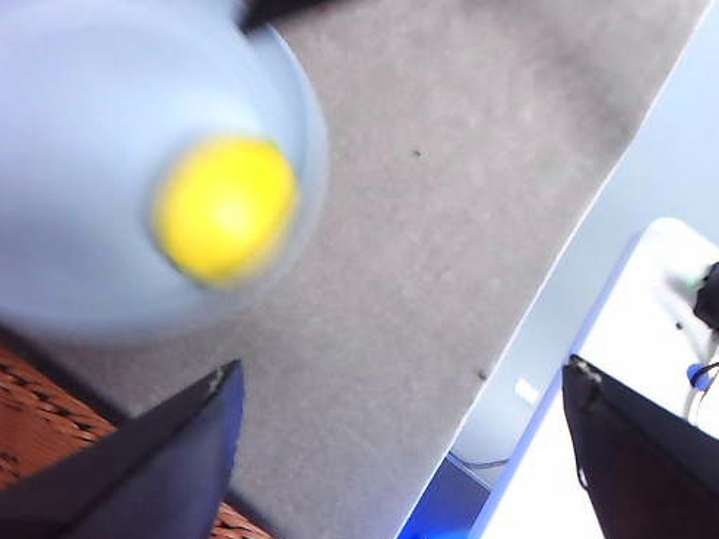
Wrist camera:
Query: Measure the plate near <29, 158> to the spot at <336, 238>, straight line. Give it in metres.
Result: 0.19 m.
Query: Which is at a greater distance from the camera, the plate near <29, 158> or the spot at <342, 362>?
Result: The spot at <342, 362>.
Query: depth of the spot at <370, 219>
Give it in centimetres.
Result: 45 cm.
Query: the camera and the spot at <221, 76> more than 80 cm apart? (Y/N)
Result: N.
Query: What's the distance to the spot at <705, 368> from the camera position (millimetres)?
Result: 457 mm.
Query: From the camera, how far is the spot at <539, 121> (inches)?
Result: 20 in.
